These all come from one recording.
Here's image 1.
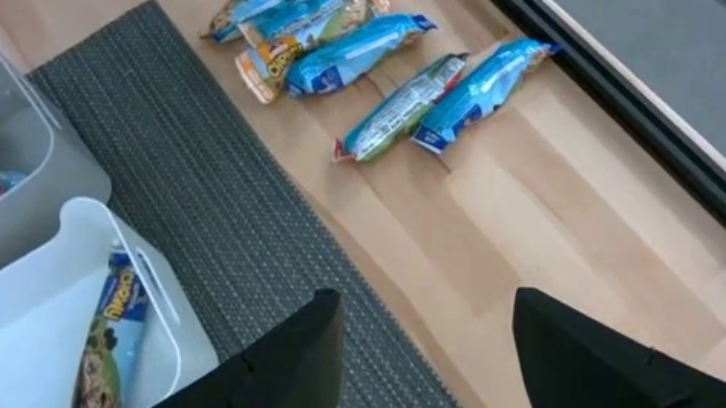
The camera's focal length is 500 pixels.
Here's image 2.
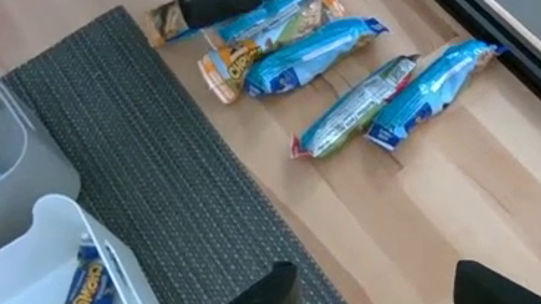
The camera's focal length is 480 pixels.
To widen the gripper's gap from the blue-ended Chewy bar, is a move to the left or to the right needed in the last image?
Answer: left
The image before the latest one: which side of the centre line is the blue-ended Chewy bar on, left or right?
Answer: right
